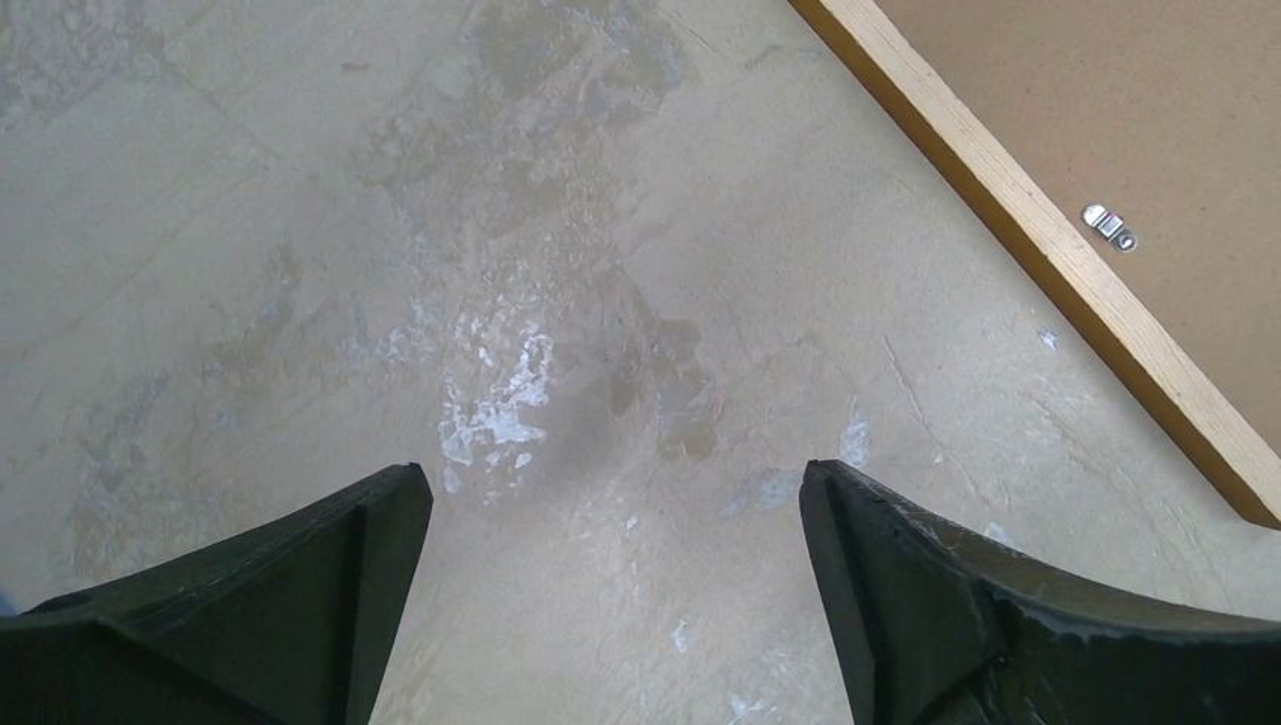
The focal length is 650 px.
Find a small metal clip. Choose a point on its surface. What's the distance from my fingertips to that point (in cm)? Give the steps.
Where the fingertips would meet: at (616, 479), depth ≈ 14.8 cm
Small metal clip: at (1109, 225), depth ≈ 24.7 cm
Ahead = object depth − fingertip depth = 24.7 − 14.8 = 9.9 cm
Right of the fingertips ≈ 18.4 cm
Down from the fingertips ≈ -8.0 cm
Straight-line distance = √(ahead² + right² + down²) = √(9.9² + 18.4² + (-8.0)²) = 22.4 cm
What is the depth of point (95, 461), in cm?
29.0
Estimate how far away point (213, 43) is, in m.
0.285
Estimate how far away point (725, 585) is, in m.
0.267
